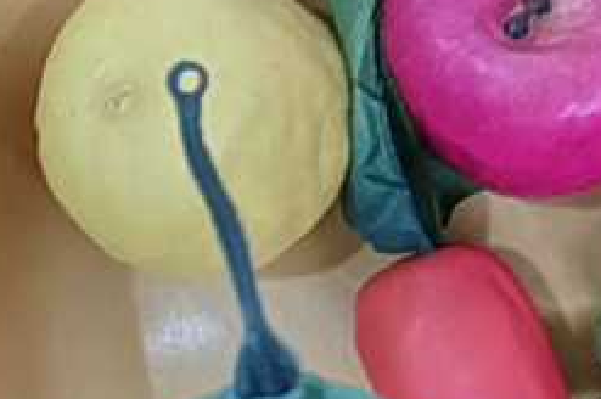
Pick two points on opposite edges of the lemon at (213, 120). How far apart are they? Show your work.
Real size ≈ 6.8 cm
Edges: (37, 120), (346, 120)
Apparent size = 346 - 37 = 309 px
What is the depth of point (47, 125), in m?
0.174
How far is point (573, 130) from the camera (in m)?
0.161
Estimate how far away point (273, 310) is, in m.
0.228
